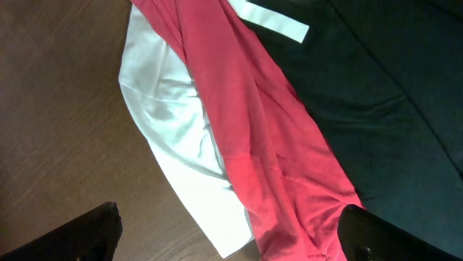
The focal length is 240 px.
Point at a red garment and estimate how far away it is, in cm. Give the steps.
Pixel: (293, 188)
Edges: (216, 141), (297, 100)
Size in pixels = sqrt((297 - 216)**2 + (141 - 100)**2) = 91 px
True size ~ 8.5 cm
Depth = focal length * true size / size in pixels = 240 * 8.5 / 91 = 22.4 cm
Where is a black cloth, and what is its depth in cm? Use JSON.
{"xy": [372, 69], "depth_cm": 19.8}
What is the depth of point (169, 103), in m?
0.234
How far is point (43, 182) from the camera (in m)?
0.275
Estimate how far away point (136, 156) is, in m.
0.255
